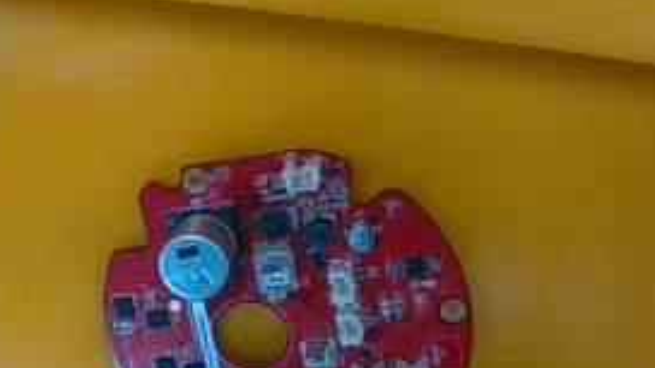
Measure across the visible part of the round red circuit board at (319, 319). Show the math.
Actual span ≈ 9.0 cm
Endpoints: (107, 319), (470, 319)
Apparent span = 470 - 107 = 363 px
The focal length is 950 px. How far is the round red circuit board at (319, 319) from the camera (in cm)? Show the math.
Distance from the camera = focal length * actual span / apparent span = 950 * 9.0 / 363 = 23.6 cm
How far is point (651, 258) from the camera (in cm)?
24.3
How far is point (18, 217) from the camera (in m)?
0.23
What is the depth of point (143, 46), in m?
0.22
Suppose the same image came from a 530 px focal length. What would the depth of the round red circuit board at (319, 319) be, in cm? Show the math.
Distance from the camera = focal length * actual span / apparent span = 530 * 9.0 / 363 = 13.1 cm
